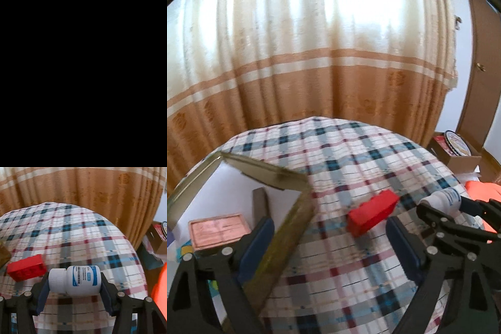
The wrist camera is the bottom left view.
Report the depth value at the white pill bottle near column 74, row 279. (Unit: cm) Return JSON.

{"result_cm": 9.7}

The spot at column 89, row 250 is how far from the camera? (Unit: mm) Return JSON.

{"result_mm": 179}

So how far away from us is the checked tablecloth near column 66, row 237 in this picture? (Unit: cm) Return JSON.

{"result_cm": 20.7}

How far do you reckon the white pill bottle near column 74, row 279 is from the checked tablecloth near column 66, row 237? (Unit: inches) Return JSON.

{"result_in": 5.0}

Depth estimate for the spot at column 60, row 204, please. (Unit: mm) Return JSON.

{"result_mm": 317}

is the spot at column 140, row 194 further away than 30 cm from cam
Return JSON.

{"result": true}

